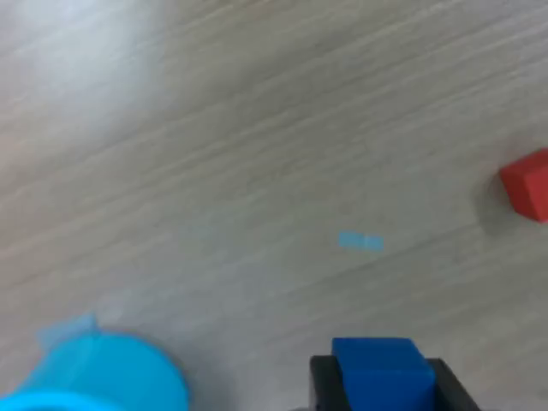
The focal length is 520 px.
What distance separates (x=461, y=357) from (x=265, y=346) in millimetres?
106

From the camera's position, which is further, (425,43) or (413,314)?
(413,314)

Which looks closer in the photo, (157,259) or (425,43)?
(425,43)

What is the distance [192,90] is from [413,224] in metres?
0.128

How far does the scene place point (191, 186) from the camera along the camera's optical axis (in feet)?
0.845

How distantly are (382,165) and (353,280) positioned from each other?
6.2cm

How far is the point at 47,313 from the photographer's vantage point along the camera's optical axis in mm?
273

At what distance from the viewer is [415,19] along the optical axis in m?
0.240

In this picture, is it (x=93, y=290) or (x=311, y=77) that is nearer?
(x=311, y=77)

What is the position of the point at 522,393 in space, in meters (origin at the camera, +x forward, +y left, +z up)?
(0.291, -0.137, -0.102)

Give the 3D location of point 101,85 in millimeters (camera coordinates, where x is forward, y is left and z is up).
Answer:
(244, 80, 57)

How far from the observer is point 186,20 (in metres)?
0.238

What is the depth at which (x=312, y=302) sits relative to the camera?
10.81 inches

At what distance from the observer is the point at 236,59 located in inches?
9.56

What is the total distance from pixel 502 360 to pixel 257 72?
200mm

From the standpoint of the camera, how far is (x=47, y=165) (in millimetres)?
253

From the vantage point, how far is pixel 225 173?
25.6 centimetres

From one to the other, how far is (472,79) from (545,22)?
0.040 metres

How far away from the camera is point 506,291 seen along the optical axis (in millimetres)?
275

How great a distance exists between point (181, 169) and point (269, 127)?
4.8 centimetres

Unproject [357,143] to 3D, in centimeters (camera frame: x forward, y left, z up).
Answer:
(25.4, -4.1, 3.1)
